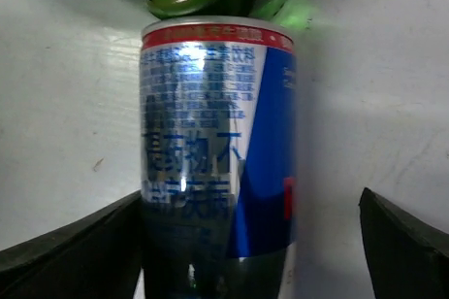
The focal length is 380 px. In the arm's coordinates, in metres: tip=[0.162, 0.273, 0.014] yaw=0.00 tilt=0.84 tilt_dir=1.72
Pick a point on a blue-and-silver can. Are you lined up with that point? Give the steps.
Blue-and-silver can: pixel (212, 176)
Spot straight below the gripper: (255, 201)
Offset right in the picture ≈ -0.002 m
Offset up in the picture ≈ 0.014 m
Picture right, in the arm's axes = (cos(yaw), sin(yaw)) = (cos(0.00), sin(0.00)) = (1.000, 0.000)
Picture up, in the arm's axes = (-sin(yaw), cos(yaw)) = (0.000, 1.000)
Move = offset right × picture right + offset up × picture up = -0.002 × (1.000, 0.000) + 0.014 × (0.000, 1.000) = (-0.002, 0.014) m
Target = tip + move = (0.162, 0.273) + (-0.002, 0.014) = (0.160, 0.287) m
Distance to move = √((-0.002)² + 0.014²) = 0.014 m
Lined up (within 0.02 m)? 0.014 < 0.02, so yes
